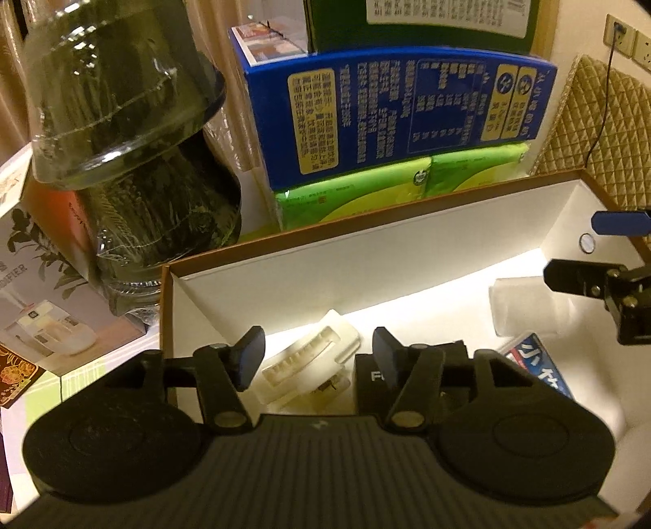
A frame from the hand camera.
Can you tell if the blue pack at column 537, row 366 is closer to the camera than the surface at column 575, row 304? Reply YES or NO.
YES
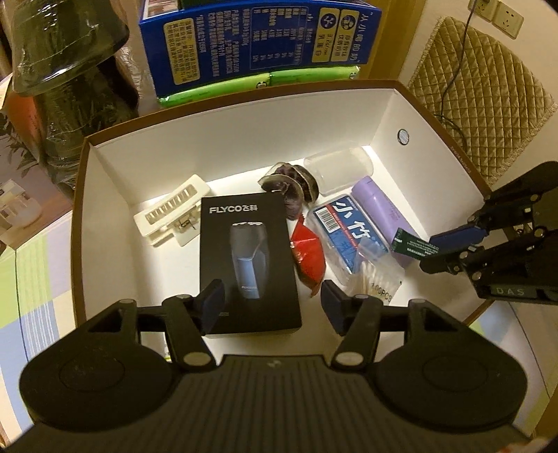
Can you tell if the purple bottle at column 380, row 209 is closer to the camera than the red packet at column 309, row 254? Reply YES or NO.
NO
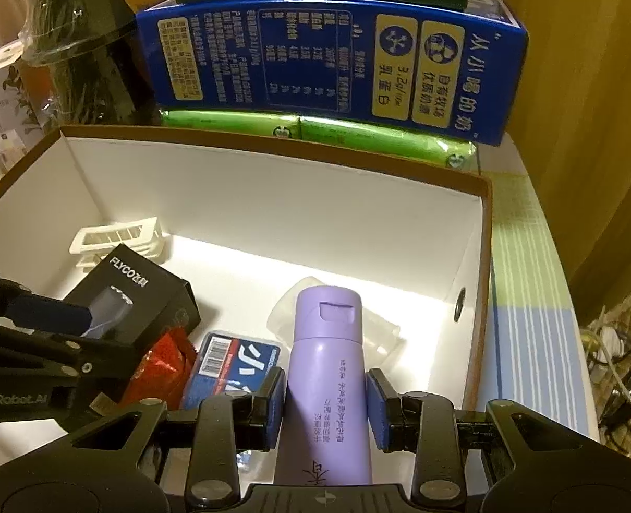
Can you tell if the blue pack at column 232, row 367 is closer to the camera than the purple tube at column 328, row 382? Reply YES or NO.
NO
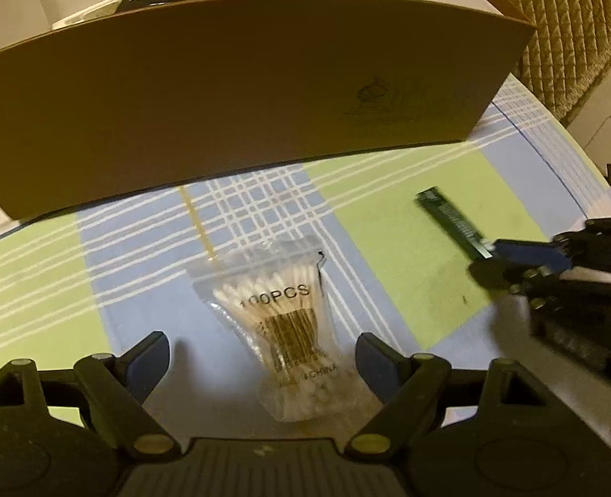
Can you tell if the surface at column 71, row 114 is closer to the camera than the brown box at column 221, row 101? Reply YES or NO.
YES
